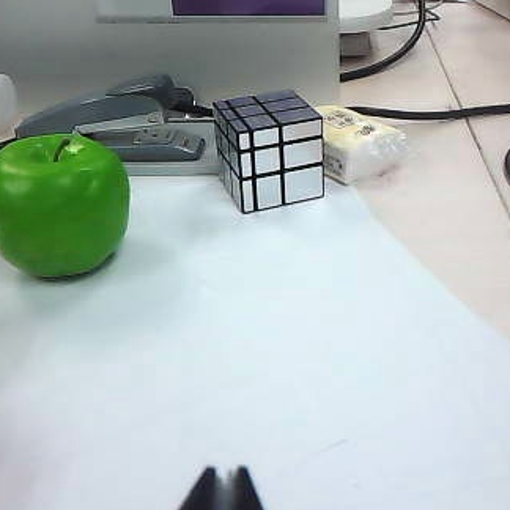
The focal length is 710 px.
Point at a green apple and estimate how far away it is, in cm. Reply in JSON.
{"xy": [52, 191], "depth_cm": 36.9}
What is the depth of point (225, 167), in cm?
47.8
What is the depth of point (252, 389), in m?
0.323
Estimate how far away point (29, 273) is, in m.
0.397
